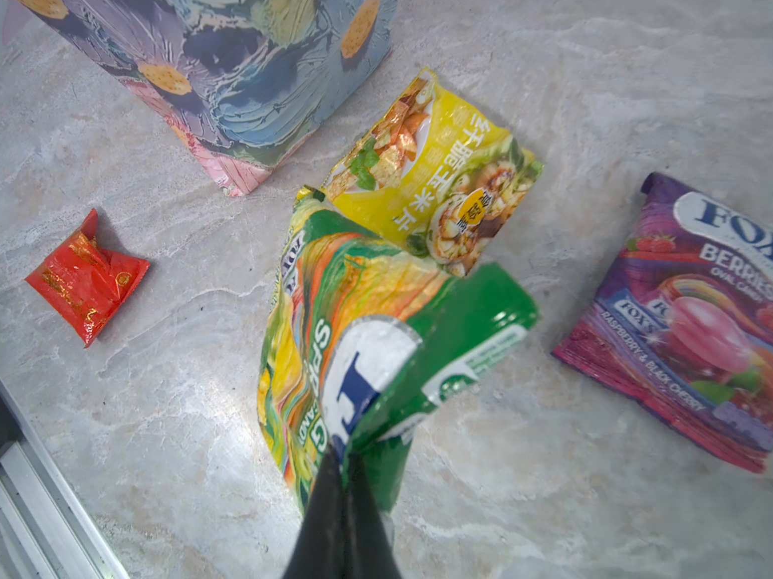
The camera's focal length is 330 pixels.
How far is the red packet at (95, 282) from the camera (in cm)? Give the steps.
True size ≈ 7.4 cm
Edge pixels: (58, 247), (120, 306)
Size in the image = √((120 - 58)² + (306 - 247)²) = 86 px
Depth = focal length × true size / size in the image = 330 × 7.4 / 86 = 28.4 cm
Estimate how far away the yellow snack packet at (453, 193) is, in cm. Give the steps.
True size ≈ 12.7 cm
Edge pixels: (371, 129), (499, 229)
Size in the image = √((499 - 371)² + (229 - 129)²) = 162 px
Depth = focal length × true size / size in the image = 330 × 12.7 / 162 = 25.9 cm
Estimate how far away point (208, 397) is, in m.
0.283
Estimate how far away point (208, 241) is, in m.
0.308
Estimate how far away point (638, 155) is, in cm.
27.0
